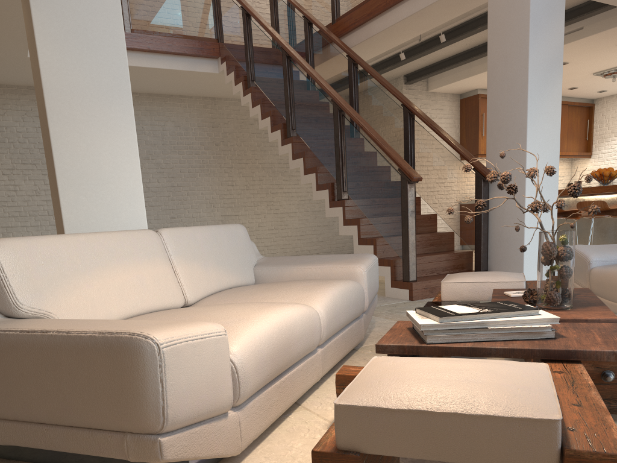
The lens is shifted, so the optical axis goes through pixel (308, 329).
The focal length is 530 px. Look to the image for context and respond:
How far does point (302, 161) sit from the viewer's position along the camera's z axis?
5.86 metres

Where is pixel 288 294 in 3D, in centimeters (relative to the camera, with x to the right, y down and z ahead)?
(-9, -16, 243)

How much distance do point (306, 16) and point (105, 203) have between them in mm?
5397

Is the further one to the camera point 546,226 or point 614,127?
point 614,127

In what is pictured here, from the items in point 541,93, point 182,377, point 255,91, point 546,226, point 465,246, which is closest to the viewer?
point 182,377

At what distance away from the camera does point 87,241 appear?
203 centimetres

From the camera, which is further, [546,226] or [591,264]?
[546,226]

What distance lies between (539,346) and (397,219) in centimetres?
344

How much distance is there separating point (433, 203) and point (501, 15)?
1.73 m

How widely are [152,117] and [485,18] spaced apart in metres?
5.14

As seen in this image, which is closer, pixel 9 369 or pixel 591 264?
pixel 9 369

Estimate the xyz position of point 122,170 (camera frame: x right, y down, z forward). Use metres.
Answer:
(-1.04, -0.89, 2.94)

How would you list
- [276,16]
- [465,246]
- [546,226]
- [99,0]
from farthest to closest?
[465,246] > [276,16] > [546,226] > [99,0]

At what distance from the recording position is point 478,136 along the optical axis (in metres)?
9.35

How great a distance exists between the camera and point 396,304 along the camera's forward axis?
14.6 feet

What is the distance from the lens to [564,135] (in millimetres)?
10519

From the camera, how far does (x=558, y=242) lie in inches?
70.9

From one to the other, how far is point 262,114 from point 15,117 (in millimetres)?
3800

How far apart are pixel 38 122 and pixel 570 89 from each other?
9108 mm

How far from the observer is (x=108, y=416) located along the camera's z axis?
4.21ft

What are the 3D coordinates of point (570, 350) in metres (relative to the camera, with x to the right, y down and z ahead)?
(0.68, 0.05, 1.36)

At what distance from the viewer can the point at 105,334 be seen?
4.12 feet

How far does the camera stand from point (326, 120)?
542cm
